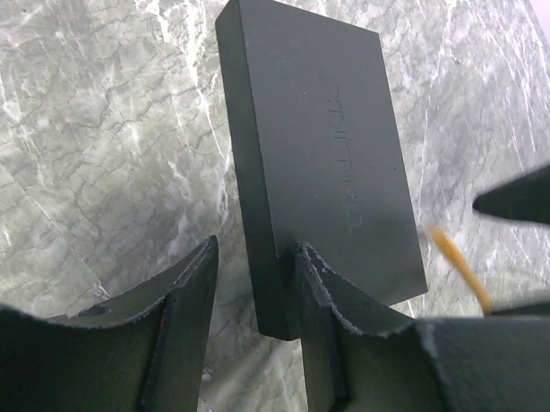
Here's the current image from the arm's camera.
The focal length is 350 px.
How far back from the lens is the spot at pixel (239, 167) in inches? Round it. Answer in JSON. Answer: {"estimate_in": 7}
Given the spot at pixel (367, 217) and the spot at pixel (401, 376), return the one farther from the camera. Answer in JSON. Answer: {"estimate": "spot at pixel (367, 217)"}
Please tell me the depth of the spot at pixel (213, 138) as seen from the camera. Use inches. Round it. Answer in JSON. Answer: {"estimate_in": 7}
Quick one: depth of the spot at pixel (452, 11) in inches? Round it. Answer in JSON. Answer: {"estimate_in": 13}
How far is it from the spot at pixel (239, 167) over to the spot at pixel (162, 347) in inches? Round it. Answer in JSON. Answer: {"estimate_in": 4}
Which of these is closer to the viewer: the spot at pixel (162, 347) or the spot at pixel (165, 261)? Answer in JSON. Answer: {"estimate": "spot at pixel (162, 347)"}
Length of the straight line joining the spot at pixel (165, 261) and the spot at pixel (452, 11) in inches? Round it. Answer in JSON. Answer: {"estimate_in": 14}
